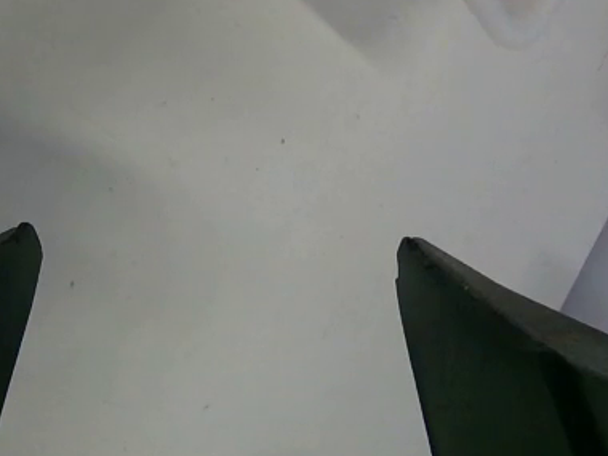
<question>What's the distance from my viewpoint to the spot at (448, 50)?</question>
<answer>44.6cm</answer>
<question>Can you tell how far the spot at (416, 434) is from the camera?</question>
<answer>66.9cm</answer>
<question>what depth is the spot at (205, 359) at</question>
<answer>39.2cm</answer>
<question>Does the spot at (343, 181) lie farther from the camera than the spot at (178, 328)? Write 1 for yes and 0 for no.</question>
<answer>1</answer>
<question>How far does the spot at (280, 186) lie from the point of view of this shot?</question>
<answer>37.8cm</answer>
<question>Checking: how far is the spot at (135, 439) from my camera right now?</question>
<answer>37.5cm</answer>
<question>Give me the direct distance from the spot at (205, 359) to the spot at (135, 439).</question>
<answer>6.2cm</answer>
